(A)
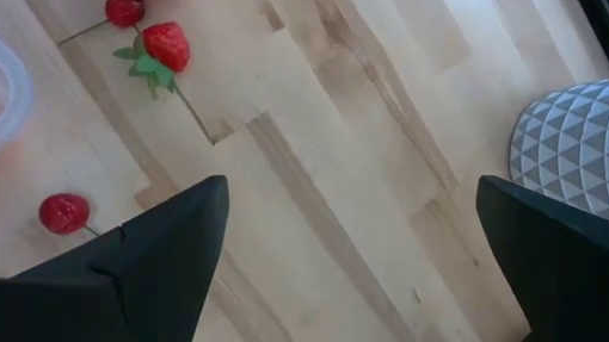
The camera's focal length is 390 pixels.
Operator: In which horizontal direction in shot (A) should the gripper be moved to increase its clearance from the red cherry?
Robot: right
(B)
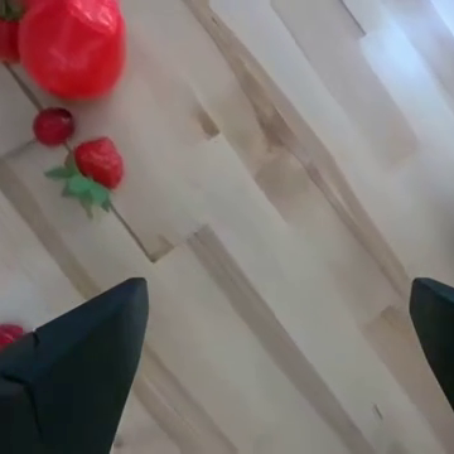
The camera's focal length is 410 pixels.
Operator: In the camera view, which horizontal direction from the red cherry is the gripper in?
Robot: right
